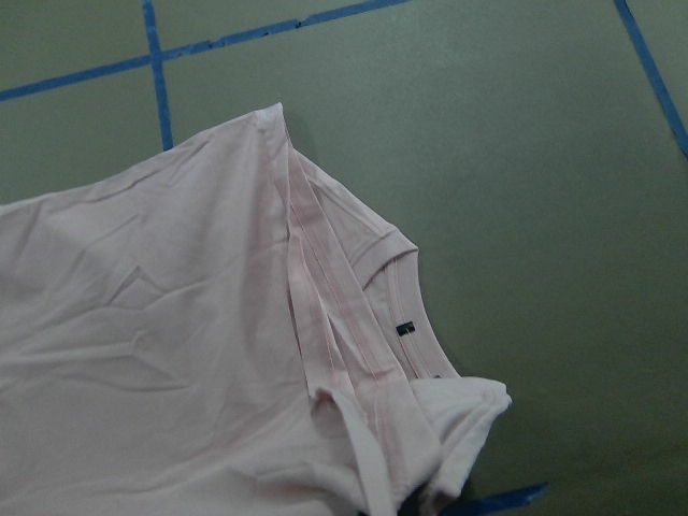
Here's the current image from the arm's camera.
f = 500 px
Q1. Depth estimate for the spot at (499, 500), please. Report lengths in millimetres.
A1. 324

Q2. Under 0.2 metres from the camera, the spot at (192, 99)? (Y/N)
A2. N.

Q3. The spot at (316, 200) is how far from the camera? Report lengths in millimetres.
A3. 386

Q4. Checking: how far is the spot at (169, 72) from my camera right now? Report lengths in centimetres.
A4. 42.4

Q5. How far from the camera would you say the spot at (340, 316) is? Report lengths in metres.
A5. 0.361

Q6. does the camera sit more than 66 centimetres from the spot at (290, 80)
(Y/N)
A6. N.

